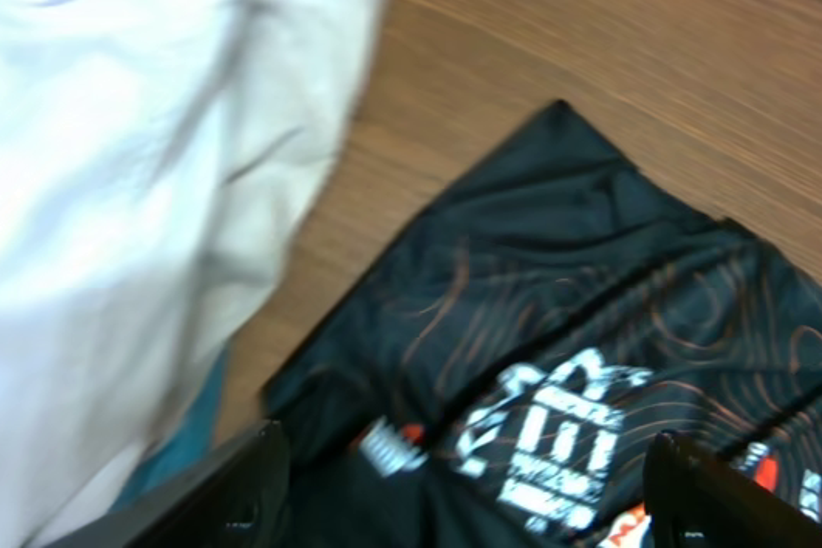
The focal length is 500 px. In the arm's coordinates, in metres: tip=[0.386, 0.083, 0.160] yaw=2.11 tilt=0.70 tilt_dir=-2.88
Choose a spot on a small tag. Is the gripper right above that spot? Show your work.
Small tag: pixel (392, 454)
Going straight down, the gripper lands at: (393, 403)
Offset right in the picture ≈ 0.000 m
Offset up in the picture ≈ -0.025 m
Picture right, in the arm's axes = (cos(yaw), sin(yaw)) = (cos(2.11), sin(2.11)) = (-0.513, 0.858)
Picture up, in the arm's axes = (-sin(yaw), cos(yaw)) = (-0.858, -0.513)
Move = offset right × picture right + offset up × picture up = 0.000 × (-0.513, 0.858) + (-0.025) × (-0.858, -0.513) = (0.021, 0.013) m
Goal = tip + move = (0.386, 0.083) + (0.021, 0.013) = (0.407, 0.096) m
Length of the move = √(0.021² + 0.013²) = 0.025 m
Lined up (within 0.02 m)? 0.025 ≥ 0.02, so no
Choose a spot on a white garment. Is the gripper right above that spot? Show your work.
White garment: pixel (164, 98)
Going straight down, the gripper lands at: (393, 403)
Offset right in the picture ≈ -0.087 m
Offset up in the picture ≈ 0.101 m
Picture right, in the arm's axes = (cos(yaw), sin(yaw)) = (cos(2.11), sin(2.11)) = (-0.513, 0.858)
Picture up, in the arm's axes = (-sin(yaw), cos(yaw)) = (-0.858, -0.513)
Move = offset right × picture right + offset up × picture up = -0.087 × (-0.513, 0.858) + 0.101 × (-0.858, -0.513) = (-0.042, -0.126) m
Goal = tip + move = (0.386, 0.083) + (-0.042, -0.126) = (0.344, -0.043) m
Length of the move = √((-0.042)² + (-0.126)²) = 0.133 m
Lined up (within 0.02 m)? 0.133 ≥ 0.02, so no
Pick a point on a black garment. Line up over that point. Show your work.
Black garment: pixel (573, 318)
Going straight down, the gripper lands at: (393, 403)
Offset right in the picture ≈ 0.098 m
Offset up in the picture ≈ 0.047 m
Picture right, in the arm's axes = (cos(yaw), sin(yaw)) = (cos(2.11), sin(2.11)) = (-0.513, 0.858)
Picture up, in the arm's axes = (-sin(yaw), cos(yaw)) = (-0.858, -0.513)
Move = offset right × picture right + offset up × picture up = 0.098 × (-0.513, 0.858) + 0.047 × (-0.858, -0.513) = (-0.091, 0.060) m
Goal = tip + move = (0.386, 0.083) + (-0.091, 0.060) = (0.295, 0.143) m
Length of the move = √((-0.091)² + 0.060²) = 0.109 m
Lined up before the move (within 0.02 m)? 0.109 ≥ 0.02, so no
